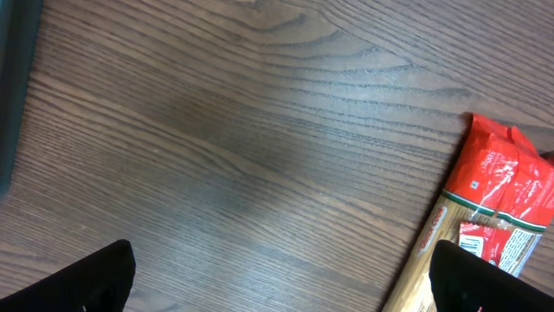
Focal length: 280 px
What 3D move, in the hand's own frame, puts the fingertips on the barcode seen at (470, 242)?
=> right: 14.8 centimeters, down: 8.1 centimeters, forward: 9.3 centimeters
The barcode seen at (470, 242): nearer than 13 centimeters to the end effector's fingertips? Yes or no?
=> no
